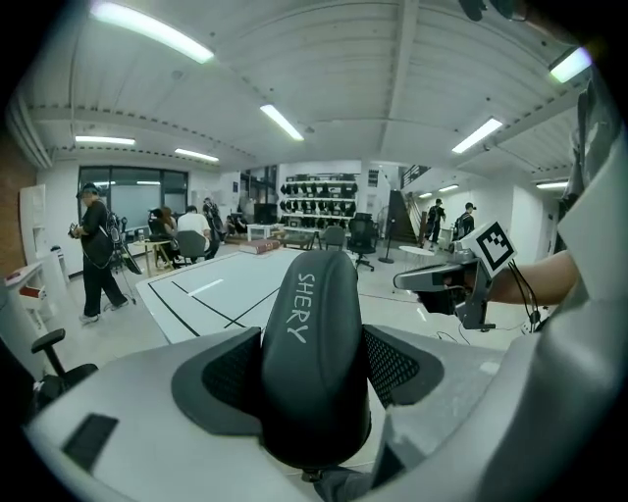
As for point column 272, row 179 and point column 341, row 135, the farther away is point column 272, row 179.
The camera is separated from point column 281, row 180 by 5.32 m.
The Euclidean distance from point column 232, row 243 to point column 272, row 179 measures 2.89 m.
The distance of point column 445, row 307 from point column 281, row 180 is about 6.04 m.
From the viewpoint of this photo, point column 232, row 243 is 4.57 m away.
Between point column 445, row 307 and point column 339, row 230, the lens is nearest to point column 445, row 307.
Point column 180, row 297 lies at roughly 0.33 m from the camera.
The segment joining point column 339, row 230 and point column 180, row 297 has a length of 2.85 m.
